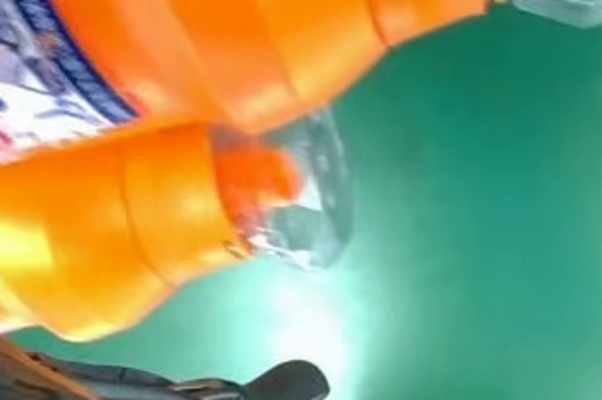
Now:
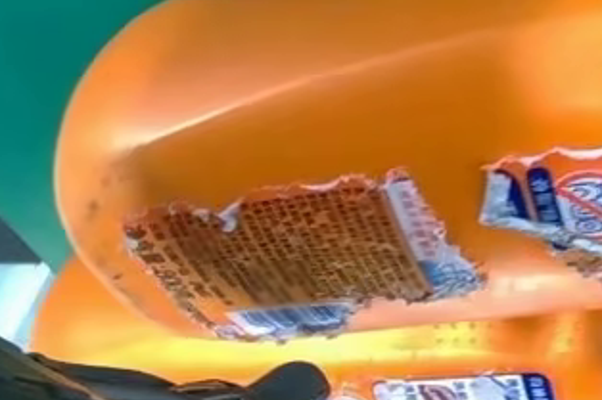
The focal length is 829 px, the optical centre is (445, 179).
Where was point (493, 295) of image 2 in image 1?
out of view
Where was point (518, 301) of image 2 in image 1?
out of view
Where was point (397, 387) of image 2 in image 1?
out of view
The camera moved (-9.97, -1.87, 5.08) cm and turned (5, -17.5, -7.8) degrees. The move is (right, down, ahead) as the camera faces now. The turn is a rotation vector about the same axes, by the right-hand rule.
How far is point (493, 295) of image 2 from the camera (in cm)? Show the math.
In image 1: out of view, so can't triangulate
Depth by eye: about 16.7 cm
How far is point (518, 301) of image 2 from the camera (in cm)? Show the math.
In image 1: out of view, so can't triangulate
Depth by eye: about 16.9 cm
